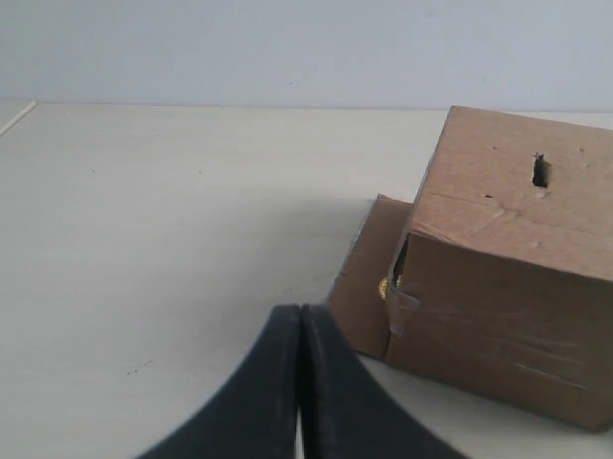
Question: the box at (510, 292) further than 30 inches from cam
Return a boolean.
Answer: False

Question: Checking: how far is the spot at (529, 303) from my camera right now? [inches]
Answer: Somewhere near 10.3 inches.

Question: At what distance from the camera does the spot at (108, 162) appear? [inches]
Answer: Looks like 21.1 inches.

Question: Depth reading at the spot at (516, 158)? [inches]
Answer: Somewhere near 13.2 inches.

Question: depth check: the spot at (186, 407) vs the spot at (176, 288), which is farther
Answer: The more distant is the spot at (176, 288).

